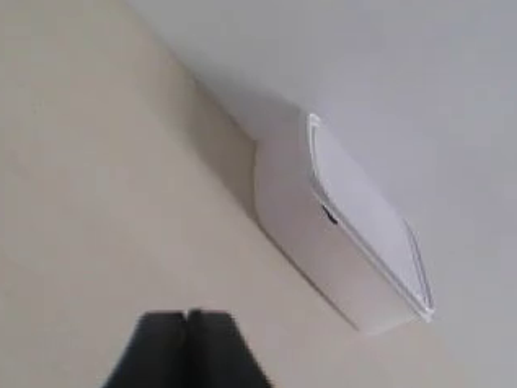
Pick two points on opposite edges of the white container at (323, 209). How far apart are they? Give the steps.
Physical size ≈ 19.8 cm
Opposite edges: (264, 140), (412, 318)
Size in pixels = √((412 − 264)² + (318 − 140)²) = 231 px
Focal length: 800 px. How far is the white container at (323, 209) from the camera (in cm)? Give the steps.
Distance from the camera = focal length × physical size / size in pixels = 800 × 19.8 / 231 = 68.6 cm
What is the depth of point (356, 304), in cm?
68.2
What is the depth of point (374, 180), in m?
0.763
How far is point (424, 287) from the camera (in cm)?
72.1
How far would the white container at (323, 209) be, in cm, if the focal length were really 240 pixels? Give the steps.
Distance from the camera = focal length × physical size / size in pixels = 240 × 19.8 / 231 = 20.6 cm
